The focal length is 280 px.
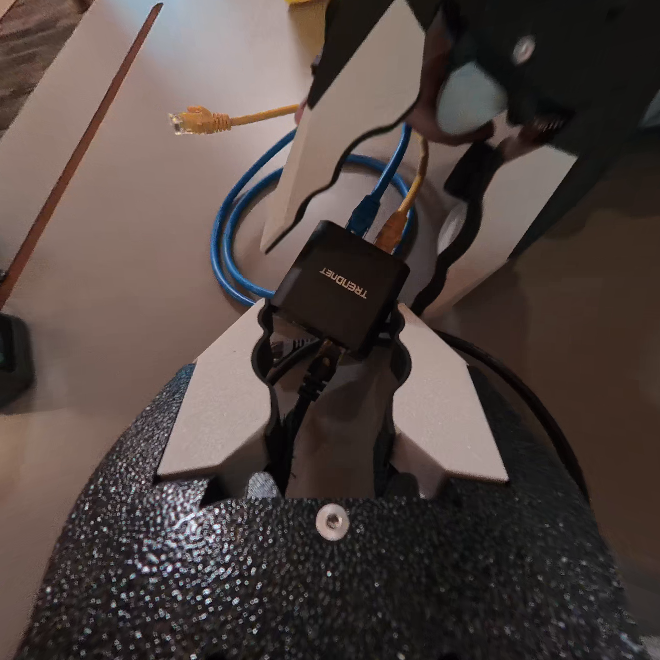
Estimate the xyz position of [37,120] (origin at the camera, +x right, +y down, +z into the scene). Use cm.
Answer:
(-39.7, -28.4, 37.6)

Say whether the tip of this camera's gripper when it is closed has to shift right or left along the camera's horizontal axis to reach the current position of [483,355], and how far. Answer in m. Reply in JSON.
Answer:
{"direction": "right", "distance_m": 0.077}

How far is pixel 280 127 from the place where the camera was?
0.860ft

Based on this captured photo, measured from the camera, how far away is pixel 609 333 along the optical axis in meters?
0.15

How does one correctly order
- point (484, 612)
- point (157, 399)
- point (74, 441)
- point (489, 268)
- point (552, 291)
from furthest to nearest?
1. point (74, 441)
2. point (552, 291)
3. point (489, 268)
4. point (157, 399)
5. point (484, 612)

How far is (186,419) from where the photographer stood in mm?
72

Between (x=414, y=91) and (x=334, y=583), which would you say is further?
(x=414, y=91)

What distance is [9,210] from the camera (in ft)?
1.03

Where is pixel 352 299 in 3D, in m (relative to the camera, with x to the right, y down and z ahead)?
(0.010, -0.014, 0.129)

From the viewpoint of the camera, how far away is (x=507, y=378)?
13.7 cm

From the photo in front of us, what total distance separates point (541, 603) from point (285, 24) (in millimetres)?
491

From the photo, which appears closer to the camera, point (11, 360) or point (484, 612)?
point (484, 612)

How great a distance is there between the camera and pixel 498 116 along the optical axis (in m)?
0.21

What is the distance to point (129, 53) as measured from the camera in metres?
0.39

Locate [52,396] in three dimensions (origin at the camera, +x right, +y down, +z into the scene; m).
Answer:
(-0.211, 0.051, 0.211)

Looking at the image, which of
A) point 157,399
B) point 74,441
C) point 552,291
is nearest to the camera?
point 157,399

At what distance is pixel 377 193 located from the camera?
0.15 metres

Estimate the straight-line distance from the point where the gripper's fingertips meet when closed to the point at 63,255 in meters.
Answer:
0.28

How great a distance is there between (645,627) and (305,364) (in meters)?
0.18

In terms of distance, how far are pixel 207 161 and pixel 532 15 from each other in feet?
0.88

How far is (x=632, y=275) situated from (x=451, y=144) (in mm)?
125

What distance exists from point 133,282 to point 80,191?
0.16m

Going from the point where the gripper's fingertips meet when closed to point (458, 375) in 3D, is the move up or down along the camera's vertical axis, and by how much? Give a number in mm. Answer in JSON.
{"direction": "down", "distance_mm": 30}

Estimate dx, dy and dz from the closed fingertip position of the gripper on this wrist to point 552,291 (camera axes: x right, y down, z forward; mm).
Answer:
(129, -7, 8)

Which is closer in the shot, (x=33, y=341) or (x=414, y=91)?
(x=414, y=91)

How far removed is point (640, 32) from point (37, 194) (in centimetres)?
48.7

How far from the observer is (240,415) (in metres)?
0.07
